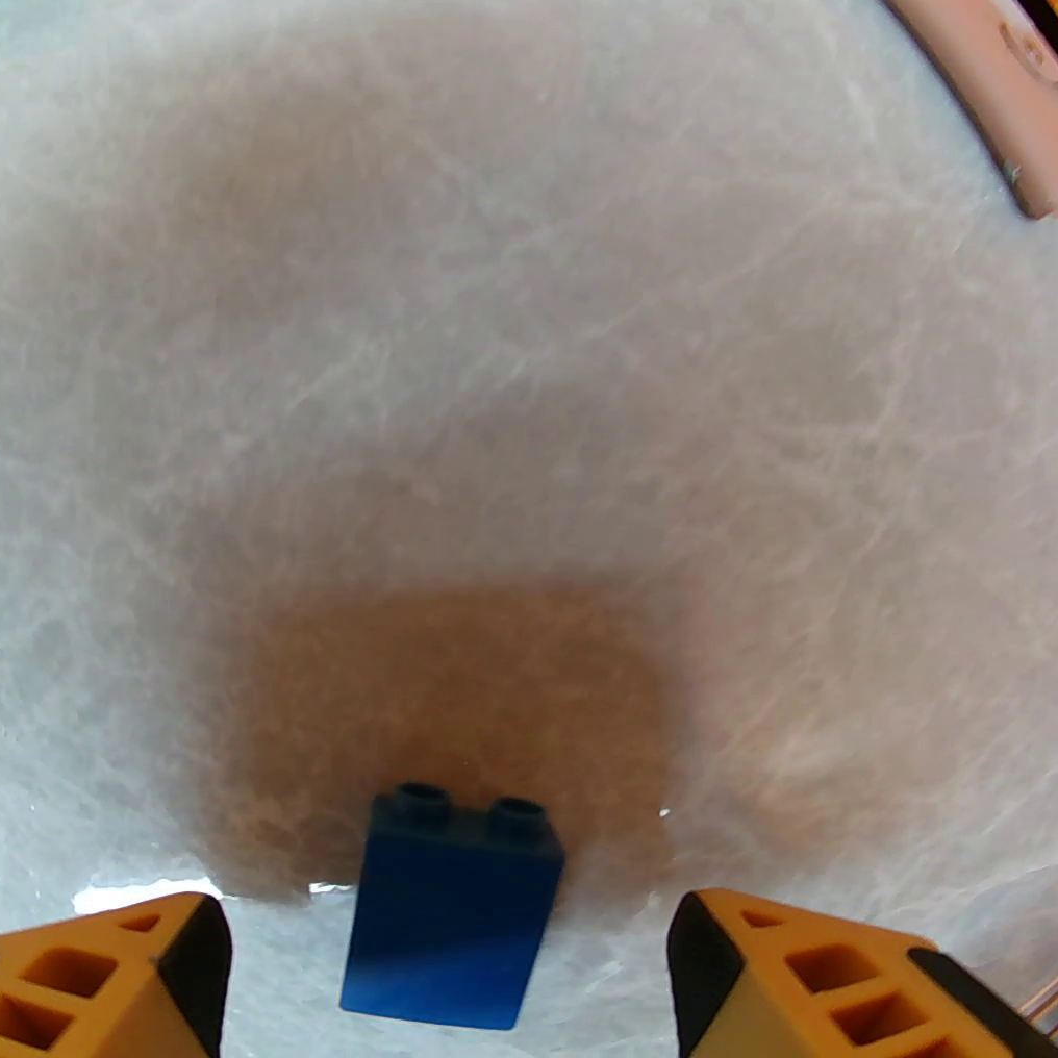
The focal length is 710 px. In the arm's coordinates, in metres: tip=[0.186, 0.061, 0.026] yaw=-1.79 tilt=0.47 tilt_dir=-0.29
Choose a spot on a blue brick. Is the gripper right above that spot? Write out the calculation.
Blue brick: at (452, 920)
Going straight down, the gripper lands at: (442, 881)
Error right in the image ≈ 0.002 m
Error up in the image ≈ -0.007 m
Image right, in the arm's axes = (cos(yaw), sin(yaw)) = (cos(-1.79), sin(-1.79)) = (-0.217, -0.976)
Image up, in the arm's axes = (-sin(yaw), cos(yaw)) = (0.976, -0.217)
Move = error right * image right + error up * image up = 0.002 * (-0.217, -0.976) + (-0.007) * (0.976, -0.217) = (-0.007, 0.000) m
Goal = tip + move = (0.186, 0.061) + (-0.007, 0.000) = (0.179, 0.061) m
Length of the move = sqrt((-0.007)^2 + 0.000^2) = 0.007 m
Lined up (within 0.02 m)? 0.007 < 0.02, so yes
